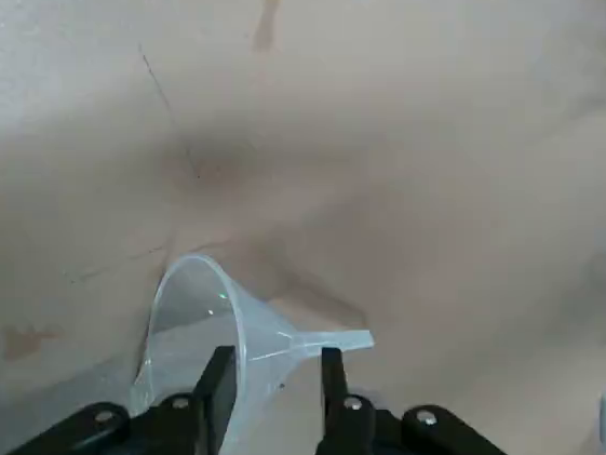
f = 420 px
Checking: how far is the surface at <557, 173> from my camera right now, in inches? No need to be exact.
approx. 11 in
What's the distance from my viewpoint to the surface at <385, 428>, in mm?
approx. 105 mm
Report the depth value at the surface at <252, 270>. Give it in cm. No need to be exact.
approx. 22 cm
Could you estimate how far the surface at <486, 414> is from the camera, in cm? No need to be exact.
approx. 33 cm
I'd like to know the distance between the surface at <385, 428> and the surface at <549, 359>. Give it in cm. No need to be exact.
approx. 30 cm
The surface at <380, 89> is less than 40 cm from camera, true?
yes
